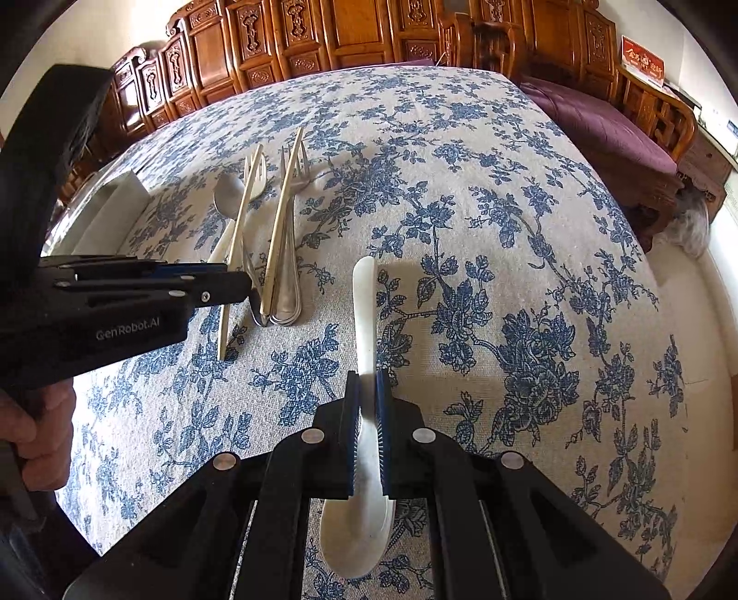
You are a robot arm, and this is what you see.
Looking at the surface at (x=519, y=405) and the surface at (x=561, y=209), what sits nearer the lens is the surface at (x=519, y=405).
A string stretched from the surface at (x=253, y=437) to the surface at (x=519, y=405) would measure 0.129 m.
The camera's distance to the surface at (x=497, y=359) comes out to 0.126 m.
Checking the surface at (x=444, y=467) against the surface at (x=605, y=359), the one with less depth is the surface at (x=444, y=467).
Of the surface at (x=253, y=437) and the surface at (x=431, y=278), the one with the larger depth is the surface at (x=431, y=278).
